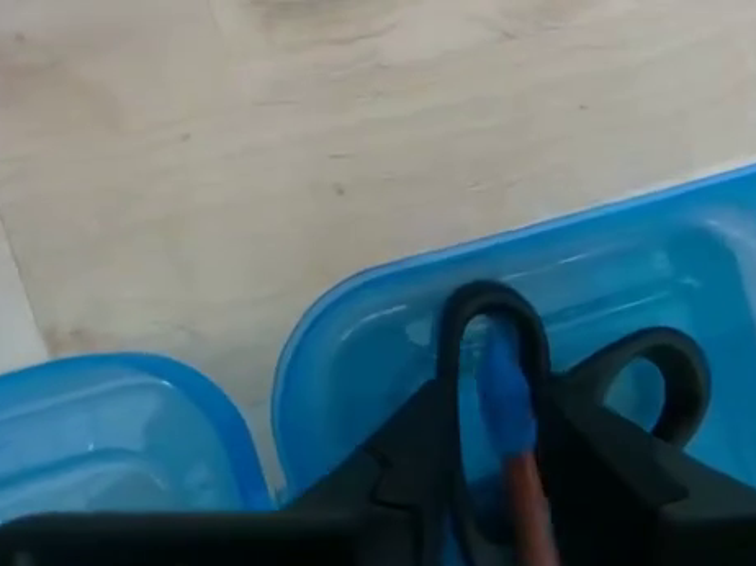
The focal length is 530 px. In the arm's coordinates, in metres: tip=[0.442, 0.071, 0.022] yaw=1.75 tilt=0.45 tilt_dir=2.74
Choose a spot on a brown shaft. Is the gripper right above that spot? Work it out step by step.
Brown shaft: at (537, 550)
Where the gripper would land: (487, 393)
Gap right in the picture ≈ 0.007 m
Gap up in the picture ≈ -0.030 m
Picture right, in the arm's axes = (cos(yaw), sin(yaw)) = (cos(1.75), sin(1.75)) = (-0.178, 0.984)
Picture up, in the arm's axes = (-sin(yaw), cos(yaw)) = (-0.984, -0.178)
Move = gap right × picture right + gap up × picture up = 0.007 × (-0.178, 0.984) + (-0.030) × (-0.984, -0.178) = (0.028, 0.012) m
New position = tip + move = (0.442, 0.071) + (0.028, 0.012) = (0.470, 0.083) m
Length of the move = √(0.028² + 0.012²) = 0.030 m
Lined up (within 0.02 m)? 0.030 ≥ 0.02, so no
